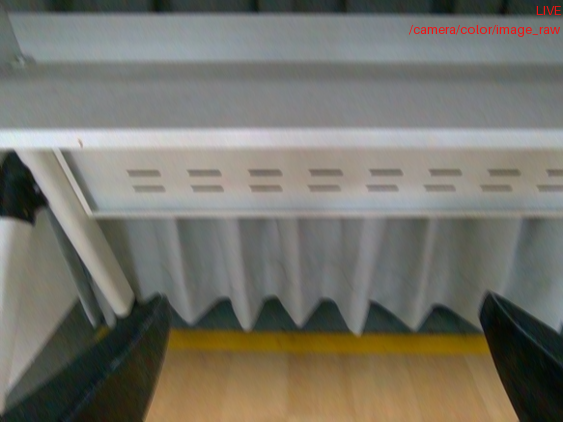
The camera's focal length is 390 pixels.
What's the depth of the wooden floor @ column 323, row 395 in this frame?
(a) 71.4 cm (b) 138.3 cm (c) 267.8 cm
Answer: (a) 71.4 cm
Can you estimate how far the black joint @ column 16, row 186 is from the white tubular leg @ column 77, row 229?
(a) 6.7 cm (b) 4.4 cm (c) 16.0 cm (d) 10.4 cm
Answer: (d) 10.4 cm
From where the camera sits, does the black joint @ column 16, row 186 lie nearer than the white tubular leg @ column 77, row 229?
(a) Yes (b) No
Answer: (a) Yes
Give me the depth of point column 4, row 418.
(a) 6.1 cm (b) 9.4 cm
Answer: (a) 6.1 cm
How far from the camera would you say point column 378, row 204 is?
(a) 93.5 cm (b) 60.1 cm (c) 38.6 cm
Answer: (b) 60.1 cm
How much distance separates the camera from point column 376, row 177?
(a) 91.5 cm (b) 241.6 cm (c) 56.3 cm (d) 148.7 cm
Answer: (c) 56.3 cm
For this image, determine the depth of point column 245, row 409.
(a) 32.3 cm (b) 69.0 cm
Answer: (b) 69.0 cm
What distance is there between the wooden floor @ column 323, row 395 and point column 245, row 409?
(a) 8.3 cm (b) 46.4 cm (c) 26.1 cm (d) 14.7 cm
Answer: (d) 14.7 cm
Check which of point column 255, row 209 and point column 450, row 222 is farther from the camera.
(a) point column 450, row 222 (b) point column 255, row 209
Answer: (a) point column 450, row 222
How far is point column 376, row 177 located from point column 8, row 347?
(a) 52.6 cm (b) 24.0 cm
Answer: (a) 52.6 cm
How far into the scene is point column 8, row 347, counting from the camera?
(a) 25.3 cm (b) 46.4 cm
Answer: (b) 46.4 cm
